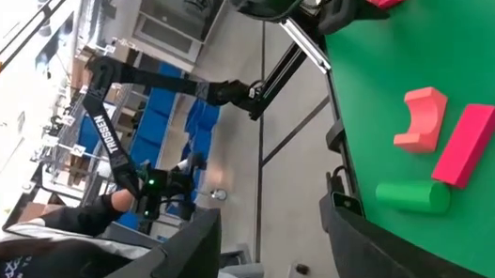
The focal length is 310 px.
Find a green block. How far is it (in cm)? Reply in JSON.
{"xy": [410, 195], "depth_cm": 28.3}
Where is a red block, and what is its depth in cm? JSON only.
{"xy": [480, 118], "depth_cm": 26.4}
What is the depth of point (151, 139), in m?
2.995
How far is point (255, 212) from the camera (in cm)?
237.4
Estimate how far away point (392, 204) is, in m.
0.304
